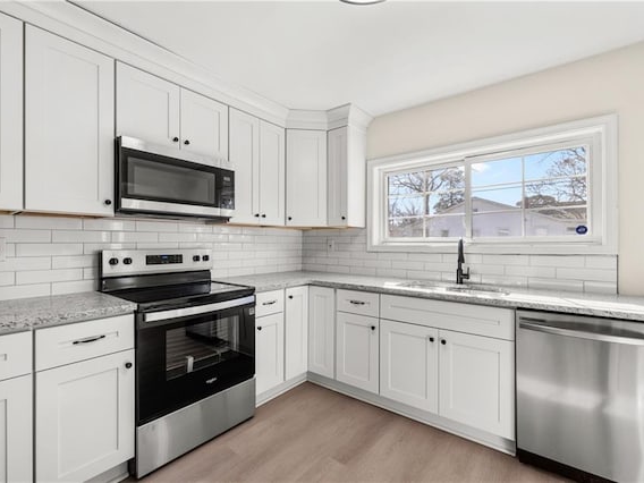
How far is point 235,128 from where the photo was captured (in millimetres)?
2669

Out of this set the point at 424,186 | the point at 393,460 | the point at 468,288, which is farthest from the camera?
the point at 424,186

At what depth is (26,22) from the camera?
163 cm

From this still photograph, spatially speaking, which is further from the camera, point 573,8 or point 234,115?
point 234,115

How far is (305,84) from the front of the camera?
2.58 metres

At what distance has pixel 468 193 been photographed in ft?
9.14

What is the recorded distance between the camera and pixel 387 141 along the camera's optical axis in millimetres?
3164

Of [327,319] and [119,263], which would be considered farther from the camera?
[327,319]

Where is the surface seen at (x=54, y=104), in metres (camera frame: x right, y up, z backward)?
(-1.38, 0.71, -1.73)

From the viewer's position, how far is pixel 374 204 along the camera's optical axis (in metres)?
3.26

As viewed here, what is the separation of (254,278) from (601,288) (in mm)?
2495

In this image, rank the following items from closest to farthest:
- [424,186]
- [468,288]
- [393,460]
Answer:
[393,460]
[468,288]
[424,186]

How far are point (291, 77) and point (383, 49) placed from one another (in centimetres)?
72

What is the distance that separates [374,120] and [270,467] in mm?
2905

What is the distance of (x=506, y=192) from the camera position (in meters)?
2.63

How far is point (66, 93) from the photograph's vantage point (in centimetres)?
177

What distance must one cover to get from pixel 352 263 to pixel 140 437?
219 cm

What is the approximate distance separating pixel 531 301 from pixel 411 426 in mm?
1159

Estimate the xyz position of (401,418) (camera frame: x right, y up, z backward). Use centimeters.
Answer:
(57, -126, -238)

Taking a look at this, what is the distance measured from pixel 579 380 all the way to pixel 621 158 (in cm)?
141

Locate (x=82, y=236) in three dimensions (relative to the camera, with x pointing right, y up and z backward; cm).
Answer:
(-149, 3, -208)

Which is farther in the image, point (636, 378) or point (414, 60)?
point (414, 60)

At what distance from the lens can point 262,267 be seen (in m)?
3.29
